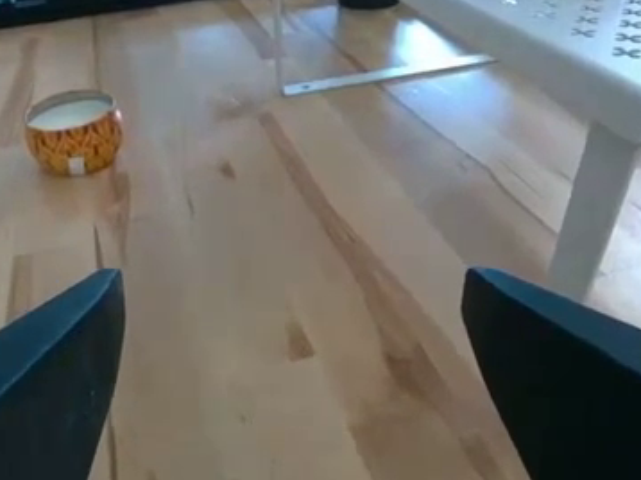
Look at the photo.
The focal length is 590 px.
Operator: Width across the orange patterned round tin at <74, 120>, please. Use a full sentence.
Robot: The width across the orange patterned round tin at <74, 120> works out to 5.7 centimeters.
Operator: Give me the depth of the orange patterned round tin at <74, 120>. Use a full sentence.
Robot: From where the picture was taken, the orange patterned round tin at <74, 120> is about 38.4 centimeters away.
